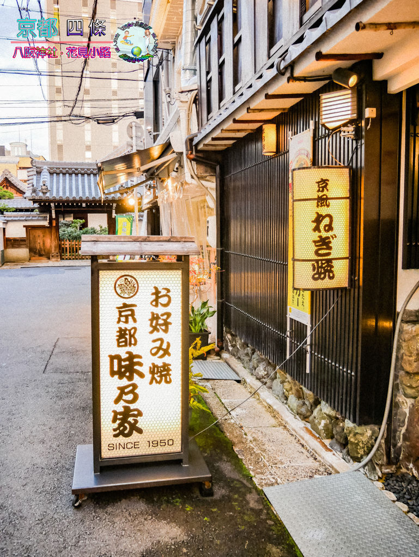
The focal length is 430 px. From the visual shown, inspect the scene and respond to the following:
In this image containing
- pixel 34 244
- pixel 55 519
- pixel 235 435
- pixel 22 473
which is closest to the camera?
pixel 55 519

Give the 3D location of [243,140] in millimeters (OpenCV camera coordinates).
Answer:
(701, -2821, 8859)

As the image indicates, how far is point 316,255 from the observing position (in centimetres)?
491

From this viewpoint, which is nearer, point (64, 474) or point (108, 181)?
point (64, 474)

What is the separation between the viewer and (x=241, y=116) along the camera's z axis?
22.6 ft

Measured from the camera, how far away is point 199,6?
11.9m

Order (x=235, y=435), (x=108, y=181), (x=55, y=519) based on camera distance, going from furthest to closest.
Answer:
(x=108, y=181) → (x=235, y=435) → (x=55, y=519)

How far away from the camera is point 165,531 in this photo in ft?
13.9

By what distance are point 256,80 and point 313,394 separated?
4.66m

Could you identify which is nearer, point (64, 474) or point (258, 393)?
point (64, 474)

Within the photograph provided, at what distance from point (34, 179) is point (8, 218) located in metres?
4.07

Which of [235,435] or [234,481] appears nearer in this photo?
[234,481]

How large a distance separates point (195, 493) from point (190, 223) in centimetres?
1006

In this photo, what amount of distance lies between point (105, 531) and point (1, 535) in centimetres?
99

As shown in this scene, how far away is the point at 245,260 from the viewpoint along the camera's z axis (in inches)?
354

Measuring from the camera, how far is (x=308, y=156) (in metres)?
5.89

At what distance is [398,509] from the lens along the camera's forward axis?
4.47m

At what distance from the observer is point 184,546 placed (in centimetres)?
402

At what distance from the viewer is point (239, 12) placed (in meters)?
7.72

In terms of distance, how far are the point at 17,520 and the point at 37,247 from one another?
3470cm

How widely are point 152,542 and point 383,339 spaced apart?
321 cm

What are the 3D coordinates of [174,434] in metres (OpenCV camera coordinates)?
(-0.40, 1.78, 4.92)

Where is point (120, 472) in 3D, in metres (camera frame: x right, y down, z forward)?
(-1.00, 2.16, 4.83)
